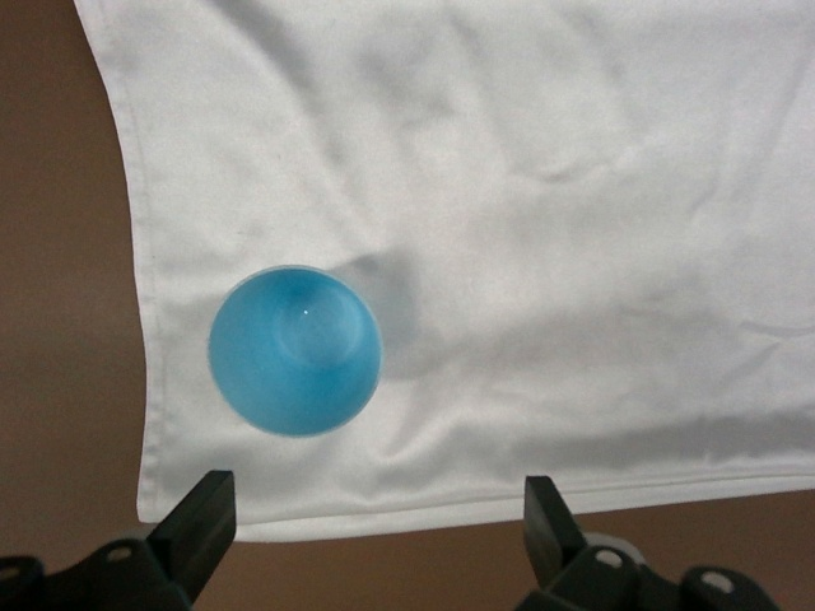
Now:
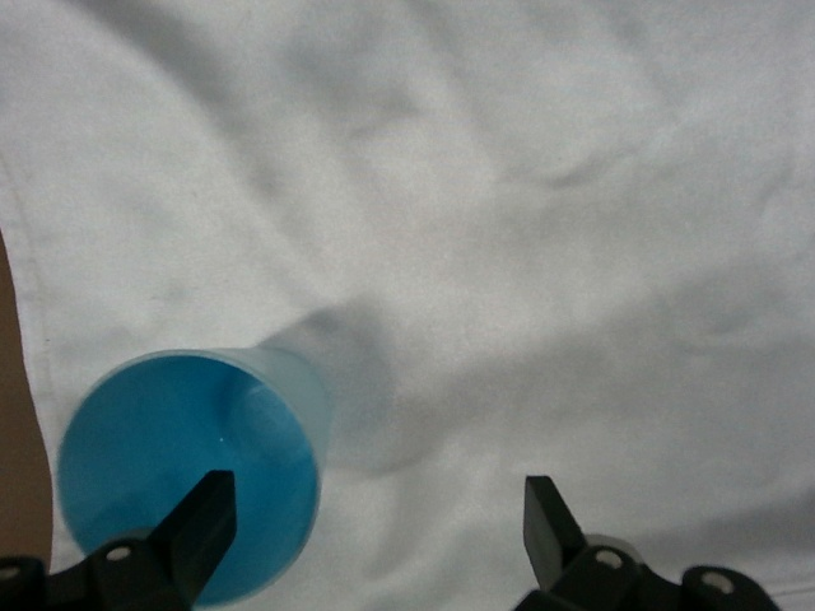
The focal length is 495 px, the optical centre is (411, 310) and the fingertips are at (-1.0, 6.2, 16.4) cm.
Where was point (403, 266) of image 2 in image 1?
[431, 228]
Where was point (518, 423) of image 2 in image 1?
[502, 353]
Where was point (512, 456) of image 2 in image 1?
[495, 376]
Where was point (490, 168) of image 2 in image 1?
[503, 162]
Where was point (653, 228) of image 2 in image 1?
[615, 220]
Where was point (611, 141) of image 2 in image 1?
[592, 152]
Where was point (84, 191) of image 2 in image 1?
[192, 144]
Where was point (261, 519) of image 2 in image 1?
[309, 405]
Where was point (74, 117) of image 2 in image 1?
[192, 86]
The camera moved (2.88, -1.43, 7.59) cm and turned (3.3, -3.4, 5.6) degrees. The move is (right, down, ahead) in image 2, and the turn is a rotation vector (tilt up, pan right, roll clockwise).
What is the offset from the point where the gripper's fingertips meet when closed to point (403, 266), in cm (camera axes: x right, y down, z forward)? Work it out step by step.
In image 1: (431, 228)
Lens distortion: small
With the camera's turn undone = (431, 228) rotated by (-3.3, 3.4, -5.6) degrees = (454, 254)
Shift in x = 454 − 403 = 51 px
Pixels from centre = 454 − 411 = 43 px
Depth = (focal length × move right − pixels from centre × move ahead) ÷ shift = (495 × 2.88 − 43 × 7.59) ÷ 51 = (1425.6 − 326.37) ÷ 51 = 1099.23 ÷ 51 = 21.6 cm
Right of the camera = (x − centre x) × depth ÷ focal length = (403 − 411) × 21.6 ÷ 495 = -0.3 cm
Down from the camera = (y − centre y) × depth ÷ focal length = (266 − 310) × 21.6 ÷ 495 = -1.9 cm
Offset = (right, down, depth) − fingertips = (-0.3, -1.9, 21.6) − (-1.0, 6.2, 16.4) = (0.7, -8.1, 5.2) cm
Between the fingers? no
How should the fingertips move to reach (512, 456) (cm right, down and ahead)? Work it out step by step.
In image 1: (495, 376)
Lens distortion: small
With the camera's turn undone = (495, 376) rotated by (-3.3, 3.4, -5.6) degrees = (534, 396)
Shift in y = 396 − 456 = -60 px
Pixels from centre = 396 − 310 = 86 px
Depth = (focal length × move down − pixels from centre × move ahead) ÷ shift = (495 × (-1.43) − 86 × 7.59) ÷ (-60) = (-707.85 − 652.74) ÷ (-60) = -1360.59 ÷ (-60) = 22.7 cm
Right of the camera = (x − centre x) × depth ÷ focal length = (512 − 411) × 22.7 ÷ 495 = 4.6 cm
Down from the camera = (y − centre y) × depth ÷ focal length = (456 − 310) × 22.7 ÷ 495 = 6.7 cm
Offset = (right, down, depth) − fingertips = (4.6, 6.7, 22.7) − (-1.0, 6.2, 16.4) = (5.6, 0.5, 6.3) cm
Between the fingers? no
